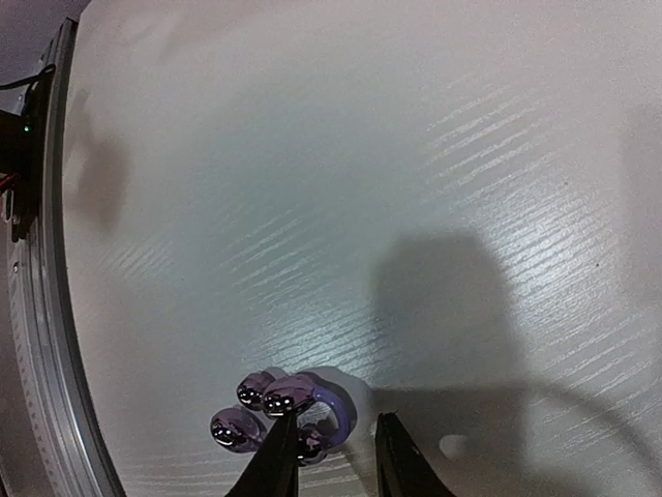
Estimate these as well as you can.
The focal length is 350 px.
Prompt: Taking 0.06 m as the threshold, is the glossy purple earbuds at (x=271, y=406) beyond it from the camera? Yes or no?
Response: yes

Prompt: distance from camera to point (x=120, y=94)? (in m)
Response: 0.188

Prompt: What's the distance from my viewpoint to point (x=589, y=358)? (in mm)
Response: 73

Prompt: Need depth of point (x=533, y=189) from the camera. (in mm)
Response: 85

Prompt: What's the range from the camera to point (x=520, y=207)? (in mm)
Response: 86

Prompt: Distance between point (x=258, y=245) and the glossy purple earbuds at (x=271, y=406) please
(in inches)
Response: 2.1

